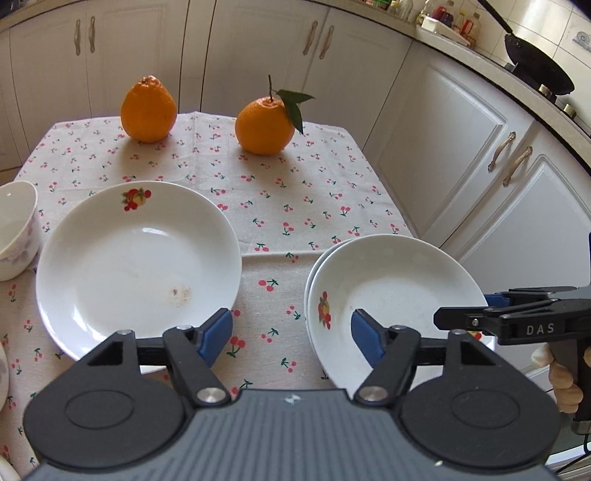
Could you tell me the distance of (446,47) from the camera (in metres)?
0.617

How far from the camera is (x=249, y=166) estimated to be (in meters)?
0.351

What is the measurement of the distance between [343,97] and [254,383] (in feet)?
3.665

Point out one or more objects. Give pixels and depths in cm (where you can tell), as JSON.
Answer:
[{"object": "wok", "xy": [536, 70]}, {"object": "white bowl", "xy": [15, 229]}, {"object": "cherry-print tablecloth", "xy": [281, 222], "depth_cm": 30.5}, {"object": "single white plate", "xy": [137, 259], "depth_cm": 22.6}]

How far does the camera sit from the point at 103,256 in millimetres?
216

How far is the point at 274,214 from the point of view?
309 mm

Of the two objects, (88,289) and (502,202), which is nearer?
(88,289)

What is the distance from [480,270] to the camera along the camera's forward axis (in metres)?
0.687

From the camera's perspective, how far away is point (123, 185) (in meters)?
0.231

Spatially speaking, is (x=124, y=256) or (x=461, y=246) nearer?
(x=124, y=256)

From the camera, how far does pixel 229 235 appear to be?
0.760 feet

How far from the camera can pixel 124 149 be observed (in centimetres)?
31.6

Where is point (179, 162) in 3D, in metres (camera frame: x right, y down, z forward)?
(-0.145, -0.111, 0.322)

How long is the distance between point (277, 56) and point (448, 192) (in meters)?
0.761

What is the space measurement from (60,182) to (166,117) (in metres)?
0.167

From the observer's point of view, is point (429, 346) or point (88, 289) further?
point (88, 289)

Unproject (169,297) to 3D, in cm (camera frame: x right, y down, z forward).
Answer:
(-10.5, 4.1, 21.6)

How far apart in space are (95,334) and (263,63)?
991 mm
